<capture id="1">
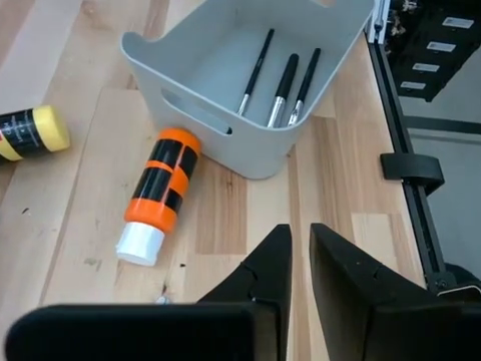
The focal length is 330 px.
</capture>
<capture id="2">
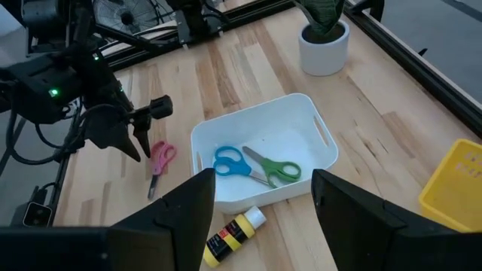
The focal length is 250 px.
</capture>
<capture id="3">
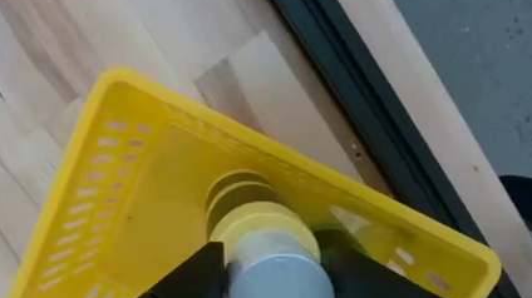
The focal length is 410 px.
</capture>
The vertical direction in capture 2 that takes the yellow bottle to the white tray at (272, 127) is up.
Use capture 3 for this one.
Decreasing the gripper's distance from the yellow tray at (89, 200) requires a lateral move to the left.
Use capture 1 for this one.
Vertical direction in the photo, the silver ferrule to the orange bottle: down.
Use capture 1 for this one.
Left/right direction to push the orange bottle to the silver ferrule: right.
